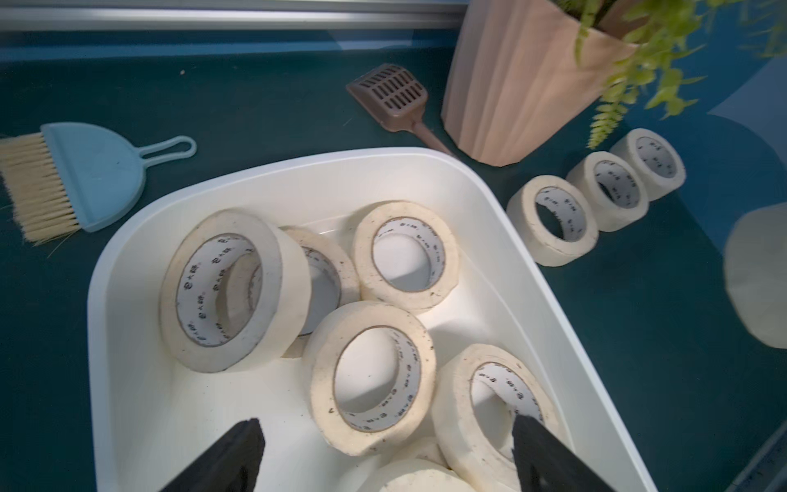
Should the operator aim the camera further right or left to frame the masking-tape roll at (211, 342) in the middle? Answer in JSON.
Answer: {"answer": "left"}
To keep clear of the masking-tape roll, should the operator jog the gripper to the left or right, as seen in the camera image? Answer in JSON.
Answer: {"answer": "right"}
